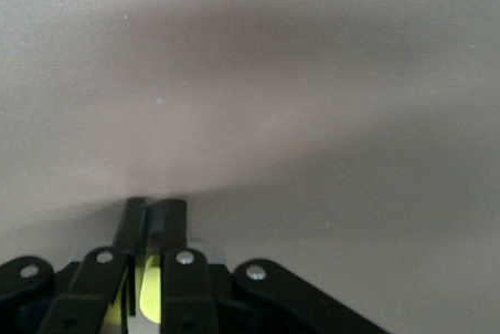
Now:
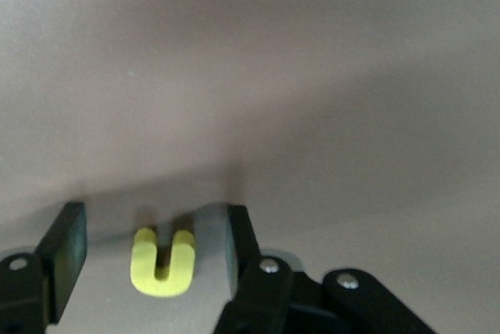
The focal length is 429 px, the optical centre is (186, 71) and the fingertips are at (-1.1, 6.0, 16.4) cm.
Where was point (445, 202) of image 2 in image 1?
[459, 249]
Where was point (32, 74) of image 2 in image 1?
[64, 93]
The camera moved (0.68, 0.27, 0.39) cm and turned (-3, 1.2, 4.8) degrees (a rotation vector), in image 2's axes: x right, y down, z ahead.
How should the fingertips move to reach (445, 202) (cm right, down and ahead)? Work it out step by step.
Same point in image 1: (459, 249)
Lens distortion: small
Without the rotation = (459, 249) rotated by (3, -1.2, -4.8) degrees = (454, 199)
Disparity in x = 454 - 445 = 9 px, too small to triangulate
Depth ~ 16.1 cm
Right of the camera ~ 9.9 cm
Down from the camera ~ 5.0 cm
From the fingertips = (right, down, depth) - fingertips = (9.9, 5.0, 16.1) - (-1.1, 6.0, 16.4) = (11.0, -1.0, -0.3) cm
Between the fingers? no
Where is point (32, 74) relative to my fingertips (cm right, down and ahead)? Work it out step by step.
Same point in image 1: (64, 93)
Lens distortion: small
Without the rotation = (64, 93) rotated by (3, -1.2, -4.8) degrees = (56, 81)
Disparity in x = 56 - 32 = 24 px
Pixels from centre = 56 - 186 = -130 px
Depth = (focal length * move right - pixels from centre * move ahead) / disparity = (429 * 0.68 - (-130) * 0.39) / 24 = (291.72 - (-50.7)) / 24 = 342.42 / 24 = 14.3 cm
Right of the camera = (x - centre x) * depth / focal length = (32 - 186) * 14.3 / 429 = -5.1 cm
Down from the camera = (y - centre y) * depth / focal length = (74 - 71) * 14.3 / 429 = 0.1 cm
From the fingertips = (right, down, depth) - fingertips = (-5.1, 0.1, 14.3) - (-1.1, 6.0, 16.4) = (-4.0, -5.9, -2.1) cm
Between the fingers? no
